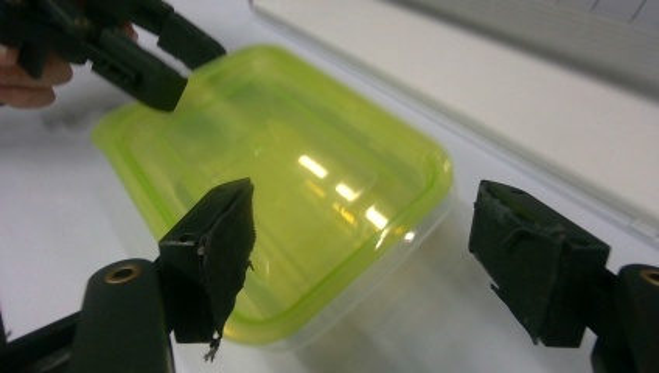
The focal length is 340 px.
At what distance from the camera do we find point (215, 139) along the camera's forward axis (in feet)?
0.741

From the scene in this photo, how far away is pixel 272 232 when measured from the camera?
0.182m

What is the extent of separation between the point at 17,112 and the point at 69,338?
30.5cm

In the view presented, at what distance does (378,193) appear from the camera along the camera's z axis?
189mm

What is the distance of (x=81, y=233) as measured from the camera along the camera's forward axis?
195mm

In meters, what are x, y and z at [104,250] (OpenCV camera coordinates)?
(-0.124, 0.035, 0.187)

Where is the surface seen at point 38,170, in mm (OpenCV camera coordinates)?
(-199, -12, 230)

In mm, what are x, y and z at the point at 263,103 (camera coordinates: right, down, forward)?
(-46, -60, 240)

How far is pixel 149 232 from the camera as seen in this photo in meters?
0.188

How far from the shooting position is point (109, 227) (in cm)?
19.6

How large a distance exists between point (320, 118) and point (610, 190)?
6.38 inches

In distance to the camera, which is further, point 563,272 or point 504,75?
point 504,75

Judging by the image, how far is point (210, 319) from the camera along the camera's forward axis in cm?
7.2

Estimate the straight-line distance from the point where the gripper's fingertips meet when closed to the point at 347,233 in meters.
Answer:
0.066

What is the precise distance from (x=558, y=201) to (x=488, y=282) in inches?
2.45

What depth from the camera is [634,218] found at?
6.25 inches

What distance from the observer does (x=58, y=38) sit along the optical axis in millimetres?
167

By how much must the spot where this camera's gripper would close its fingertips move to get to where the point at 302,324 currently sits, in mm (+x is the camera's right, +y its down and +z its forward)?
(-20, 52, 35)

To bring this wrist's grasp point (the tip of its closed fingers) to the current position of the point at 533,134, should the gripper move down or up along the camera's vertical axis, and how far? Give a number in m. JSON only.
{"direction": "up", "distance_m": 0.038}

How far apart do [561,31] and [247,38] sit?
0.816 ft

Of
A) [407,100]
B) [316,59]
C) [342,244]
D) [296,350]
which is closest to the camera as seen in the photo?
[296,350]

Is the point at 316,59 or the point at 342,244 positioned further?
the point at 316,59

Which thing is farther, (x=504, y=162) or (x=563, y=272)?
(x=504, y=162)

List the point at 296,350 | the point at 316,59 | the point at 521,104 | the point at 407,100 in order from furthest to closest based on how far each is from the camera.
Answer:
the point at 316,59, the point at 407,100, the point at 521,104, the point at 296,350

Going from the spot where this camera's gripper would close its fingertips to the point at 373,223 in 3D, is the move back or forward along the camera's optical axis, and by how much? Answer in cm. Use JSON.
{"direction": "forward", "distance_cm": 6.7}

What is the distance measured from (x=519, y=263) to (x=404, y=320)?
0.266 ft

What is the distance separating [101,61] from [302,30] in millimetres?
157
